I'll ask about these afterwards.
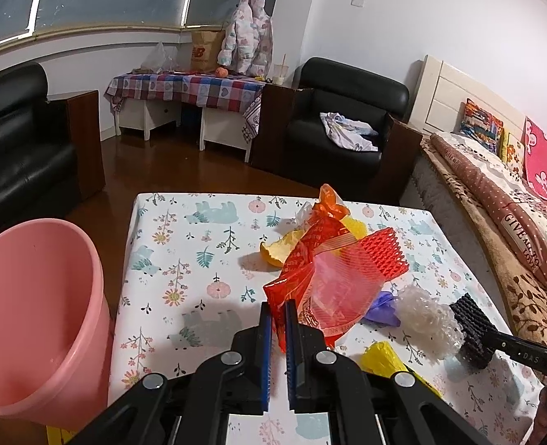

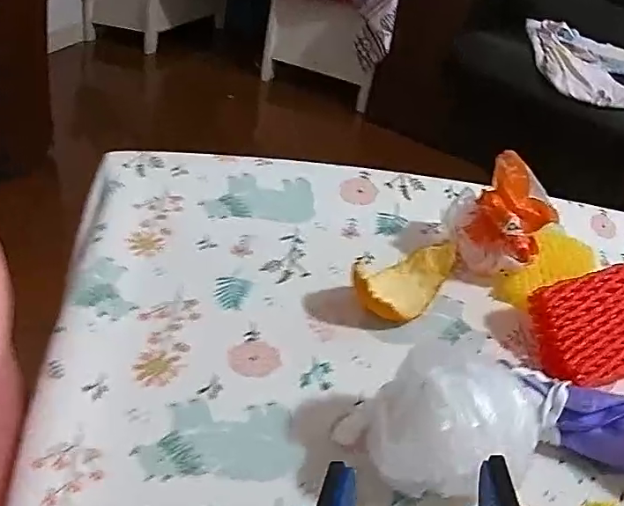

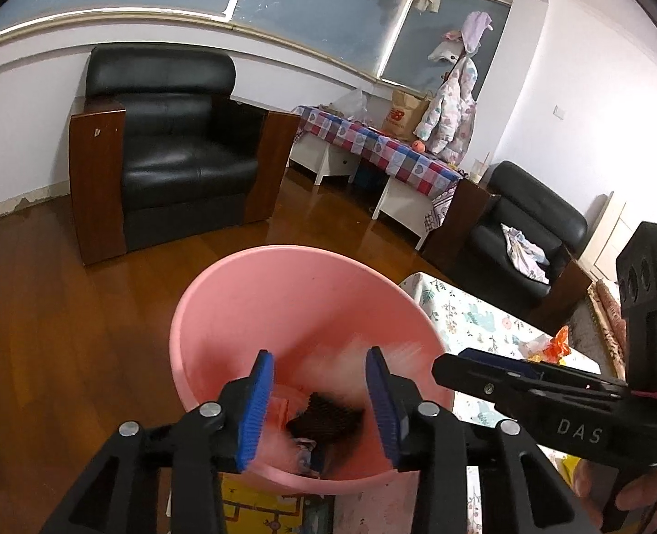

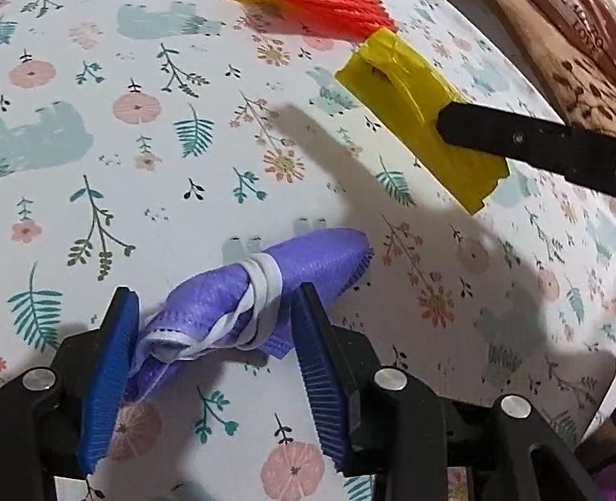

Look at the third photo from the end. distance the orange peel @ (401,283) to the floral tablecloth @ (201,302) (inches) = 4
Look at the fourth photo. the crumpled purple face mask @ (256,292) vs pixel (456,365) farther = pixel (456,365)
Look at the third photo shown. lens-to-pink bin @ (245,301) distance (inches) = 10
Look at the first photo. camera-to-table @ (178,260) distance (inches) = 10
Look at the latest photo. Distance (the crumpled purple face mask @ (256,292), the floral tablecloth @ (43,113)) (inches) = 5
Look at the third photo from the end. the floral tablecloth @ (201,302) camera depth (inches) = 10
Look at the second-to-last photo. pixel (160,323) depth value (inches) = 28
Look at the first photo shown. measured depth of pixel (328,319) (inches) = 6
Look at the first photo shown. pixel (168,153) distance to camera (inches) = 63
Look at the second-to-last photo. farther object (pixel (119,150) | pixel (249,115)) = pixel (249,115)
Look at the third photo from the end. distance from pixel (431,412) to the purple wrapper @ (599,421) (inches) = 4
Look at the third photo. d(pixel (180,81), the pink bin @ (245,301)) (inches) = 52
